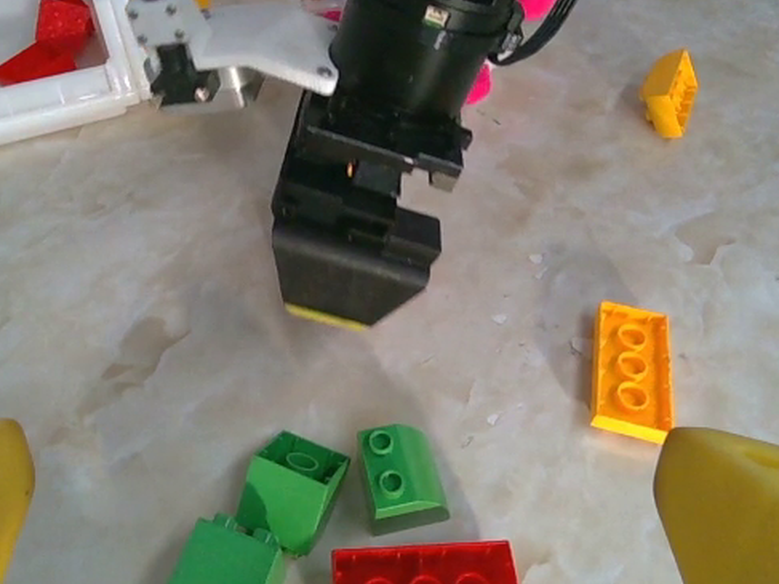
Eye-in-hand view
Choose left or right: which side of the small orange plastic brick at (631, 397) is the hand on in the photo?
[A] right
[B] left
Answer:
B
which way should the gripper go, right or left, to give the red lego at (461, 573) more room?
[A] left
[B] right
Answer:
A
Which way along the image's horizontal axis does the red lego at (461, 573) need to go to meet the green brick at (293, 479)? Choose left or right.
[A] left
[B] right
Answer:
A
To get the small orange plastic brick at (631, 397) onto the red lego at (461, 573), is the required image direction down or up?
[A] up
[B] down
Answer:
B
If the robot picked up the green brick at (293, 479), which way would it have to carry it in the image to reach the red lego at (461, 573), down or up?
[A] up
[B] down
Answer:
B
